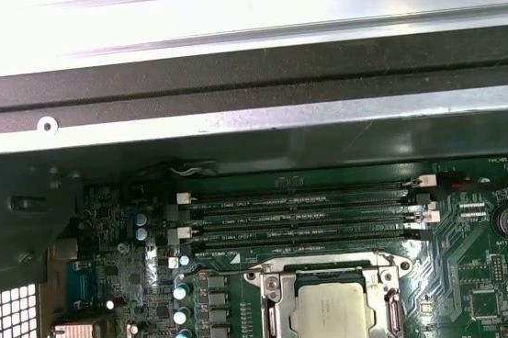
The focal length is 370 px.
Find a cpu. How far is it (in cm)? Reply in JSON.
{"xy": [329, 318], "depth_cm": 21.4}
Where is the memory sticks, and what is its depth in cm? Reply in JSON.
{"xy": [299, 220], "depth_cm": 22.6}
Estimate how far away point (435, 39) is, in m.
0.08
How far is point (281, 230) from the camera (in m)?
0.23
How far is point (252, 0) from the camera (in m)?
0.26
